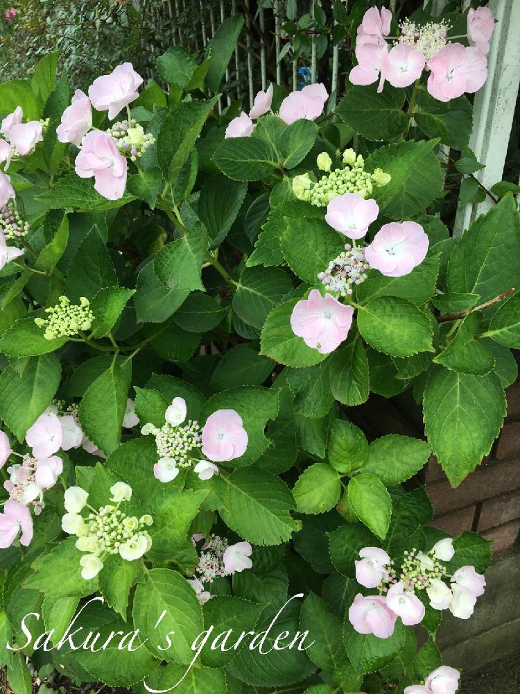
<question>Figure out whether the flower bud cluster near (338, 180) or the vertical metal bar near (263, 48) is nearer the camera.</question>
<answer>flower bud cluster</answer>
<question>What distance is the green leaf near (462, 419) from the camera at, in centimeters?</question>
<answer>94.8</answer>
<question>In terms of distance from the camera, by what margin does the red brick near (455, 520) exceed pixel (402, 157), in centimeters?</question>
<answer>46.1</answer>
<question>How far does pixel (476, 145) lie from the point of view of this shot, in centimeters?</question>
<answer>120.6</answer>
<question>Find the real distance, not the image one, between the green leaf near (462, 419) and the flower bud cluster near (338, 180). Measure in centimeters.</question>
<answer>28.8</answer>
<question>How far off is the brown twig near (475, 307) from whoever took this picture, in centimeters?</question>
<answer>94.7</answer>
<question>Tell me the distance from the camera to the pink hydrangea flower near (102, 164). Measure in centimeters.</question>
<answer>90.8</answer>
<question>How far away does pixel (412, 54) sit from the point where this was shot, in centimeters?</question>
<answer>100.0</answer>
